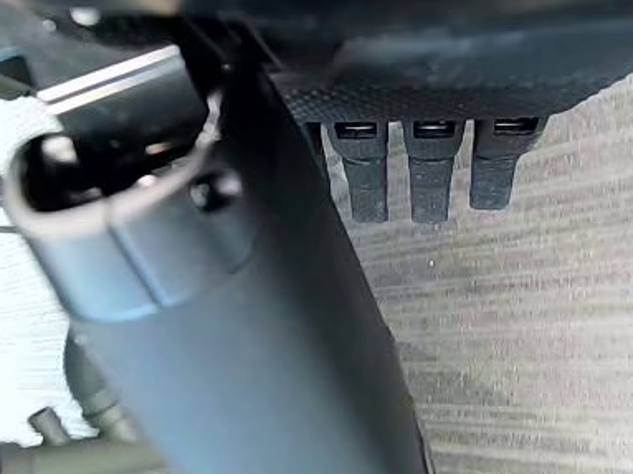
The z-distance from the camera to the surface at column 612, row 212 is 0.544m.
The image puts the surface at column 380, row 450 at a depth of 0.070m.
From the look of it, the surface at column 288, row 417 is 0.062m from the camera.
